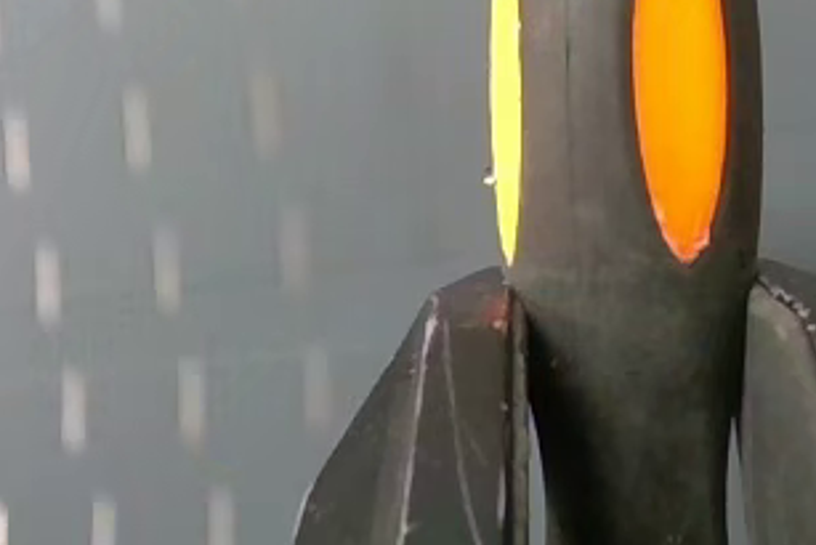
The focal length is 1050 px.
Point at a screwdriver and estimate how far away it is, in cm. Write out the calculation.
Pixel: (625, 6)
Edges: (505, 272), (752, 265)
Span in the image = √((752 - 505)² + (272 - 265)²) = 247 px
Actual span ≈ 2.1 cm
Depth = focal length · actual span / span in the image = 1050 · 2.1 / 247 = 8.9 cm
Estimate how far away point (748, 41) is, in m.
0.092
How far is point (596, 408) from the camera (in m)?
0.089
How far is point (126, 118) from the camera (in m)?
0.160
